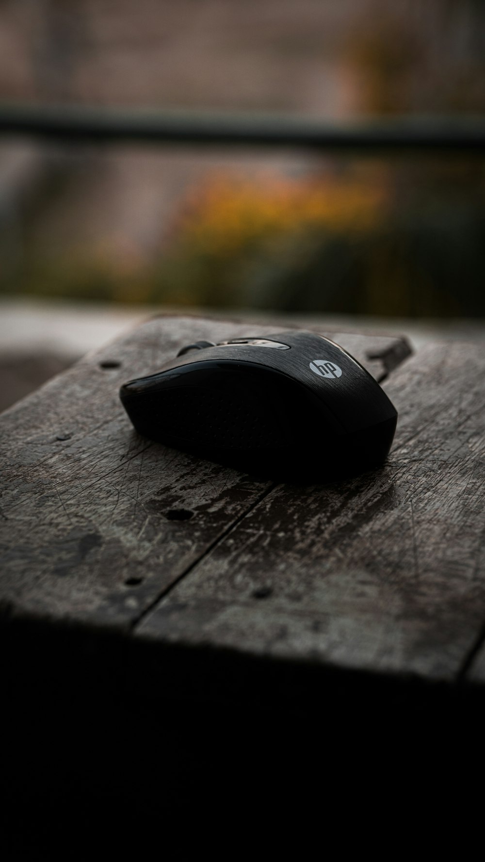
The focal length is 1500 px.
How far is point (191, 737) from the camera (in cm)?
44.2
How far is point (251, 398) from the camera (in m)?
0.509
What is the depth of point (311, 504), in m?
0.492
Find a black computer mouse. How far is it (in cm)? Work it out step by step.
Pixel: (267, 405)
Endpoints: (120, 392), (396, 418)
Size in the image = √((396 − 120)² + (418 − 392)²) = 277 px
Physical size ≈ 9.5 cm
Distance = focal length × physical size ÷ size in the image = 1500 × 9.5 ÷ 277 = 51.4 cm
